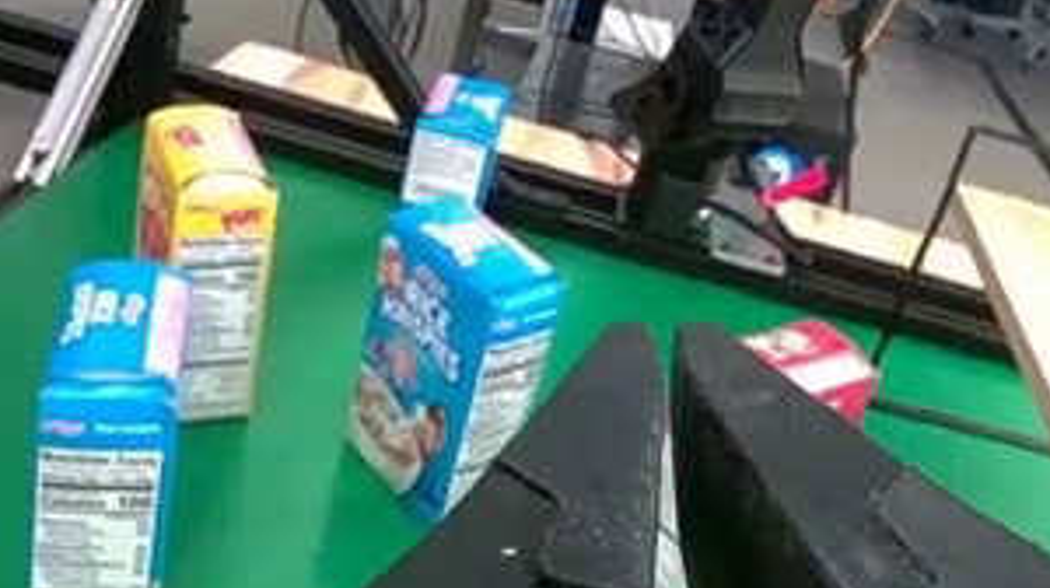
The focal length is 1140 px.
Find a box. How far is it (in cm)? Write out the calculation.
Location: (463, 313)
Edges: (415, 511), (483, 214)
Span in pixels = sqrt((483 - 415)^2 + (511 - 214)^2) = 305 px
Actual span: about 13.3 cm
Depth = focal length * actual span / span in pixels = 1140 * 13.3 / 305 = 49.7 cm
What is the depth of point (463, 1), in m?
2.76
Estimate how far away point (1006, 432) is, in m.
0.67
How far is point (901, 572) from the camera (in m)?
0.06
